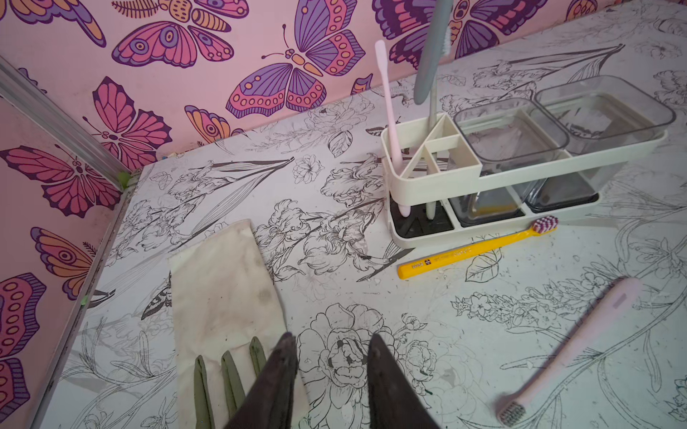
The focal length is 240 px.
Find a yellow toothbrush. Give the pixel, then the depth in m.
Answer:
(471, 251), 0.272 m

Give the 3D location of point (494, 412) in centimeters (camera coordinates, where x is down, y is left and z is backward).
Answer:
(15.8, -13.5, -20.0)

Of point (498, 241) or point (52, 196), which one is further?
point (52, 196)

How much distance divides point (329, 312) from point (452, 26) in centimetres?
57.3

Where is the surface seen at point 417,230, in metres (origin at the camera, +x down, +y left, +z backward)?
(0.023, -0.104, -0.295)

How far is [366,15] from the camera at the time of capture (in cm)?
45.0

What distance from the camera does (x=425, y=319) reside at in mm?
249

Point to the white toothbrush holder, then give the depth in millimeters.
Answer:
(556, 164), 207 millimeters

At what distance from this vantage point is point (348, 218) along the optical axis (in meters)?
0.34

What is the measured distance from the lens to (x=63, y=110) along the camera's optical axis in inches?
17.80

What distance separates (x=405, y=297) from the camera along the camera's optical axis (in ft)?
0.87

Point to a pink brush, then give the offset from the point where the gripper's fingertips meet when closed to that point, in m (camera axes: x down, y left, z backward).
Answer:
[388, 104], offset (-0.149, -0.055, -0.144)

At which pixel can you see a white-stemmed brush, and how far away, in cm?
(433,107), 25.0 cm

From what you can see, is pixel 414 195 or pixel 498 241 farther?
pixel 498 241

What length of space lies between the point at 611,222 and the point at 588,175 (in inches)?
2.66

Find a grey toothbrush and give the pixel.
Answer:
(428, 66)

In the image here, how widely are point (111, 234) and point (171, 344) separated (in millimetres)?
289

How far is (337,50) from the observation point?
1.581 feet

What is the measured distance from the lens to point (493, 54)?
49.1cm

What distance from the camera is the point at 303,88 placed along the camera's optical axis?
1.701 feet

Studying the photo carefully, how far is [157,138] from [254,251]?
0.40 meters

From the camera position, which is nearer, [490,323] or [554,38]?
[490,323]
